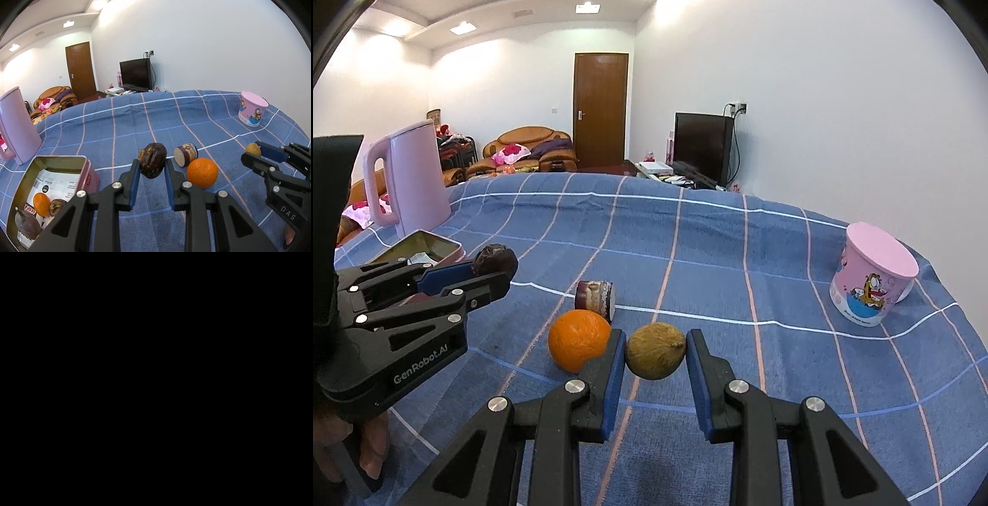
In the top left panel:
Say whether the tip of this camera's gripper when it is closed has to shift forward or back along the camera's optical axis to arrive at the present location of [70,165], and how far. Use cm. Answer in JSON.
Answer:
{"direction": "forward", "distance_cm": 3.6}

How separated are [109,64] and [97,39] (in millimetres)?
1276

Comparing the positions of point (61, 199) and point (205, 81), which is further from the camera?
point (205, 81)

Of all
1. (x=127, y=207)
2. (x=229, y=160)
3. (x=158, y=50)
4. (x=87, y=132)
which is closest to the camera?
(x=127, y=207)

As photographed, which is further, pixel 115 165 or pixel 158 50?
pixel 158 50

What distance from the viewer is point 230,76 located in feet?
2.561

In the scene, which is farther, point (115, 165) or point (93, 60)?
point (93, 60)

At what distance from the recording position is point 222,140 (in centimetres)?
23.2

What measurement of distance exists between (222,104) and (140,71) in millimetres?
1431

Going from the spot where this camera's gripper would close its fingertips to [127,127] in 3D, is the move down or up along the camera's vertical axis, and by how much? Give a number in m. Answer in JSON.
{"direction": "up", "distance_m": 0.049}

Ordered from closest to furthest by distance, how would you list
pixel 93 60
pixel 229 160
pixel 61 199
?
pixel 61 199 < pixel 229 160 < pixel 93 60

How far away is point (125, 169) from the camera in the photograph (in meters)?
0.191

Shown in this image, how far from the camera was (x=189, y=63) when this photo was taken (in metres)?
1.049

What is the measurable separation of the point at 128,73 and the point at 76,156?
185.3 cm

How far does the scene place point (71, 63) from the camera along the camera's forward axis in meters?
2.736

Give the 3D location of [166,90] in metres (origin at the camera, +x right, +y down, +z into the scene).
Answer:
(0.183, -0.562, 1.489)

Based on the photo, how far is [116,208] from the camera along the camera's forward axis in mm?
61

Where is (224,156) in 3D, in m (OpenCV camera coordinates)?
(0.138, 0.046, 0.194)

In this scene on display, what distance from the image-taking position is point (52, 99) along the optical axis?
2.259 meters

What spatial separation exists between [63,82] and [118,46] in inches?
94.55

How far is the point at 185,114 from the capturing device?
32.0cm

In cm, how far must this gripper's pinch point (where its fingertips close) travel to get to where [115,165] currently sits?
9.8

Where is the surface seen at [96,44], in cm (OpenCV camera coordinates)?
(-170.4, -269.8, 259.4)

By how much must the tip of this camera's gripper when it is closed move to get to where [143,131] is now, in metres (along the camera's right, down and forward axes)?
(-0.021, -0.038, 0.151)

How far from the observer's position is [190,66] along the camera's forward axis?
3.491 feet

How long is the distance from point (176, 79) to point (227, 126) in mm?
1172

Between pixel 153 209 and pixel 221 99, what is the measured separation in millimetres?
370
